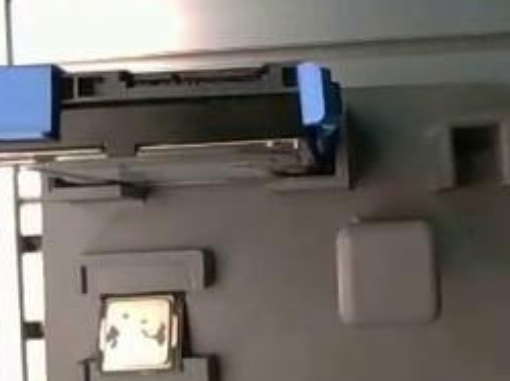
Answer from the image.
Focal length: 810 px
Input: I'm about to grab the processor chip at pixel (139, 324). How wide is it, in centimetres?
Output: That'd be about 3.4 centimetres.
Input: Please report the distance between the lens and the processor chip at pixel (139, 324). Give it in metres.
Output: I'd estimate 0.355 metres.
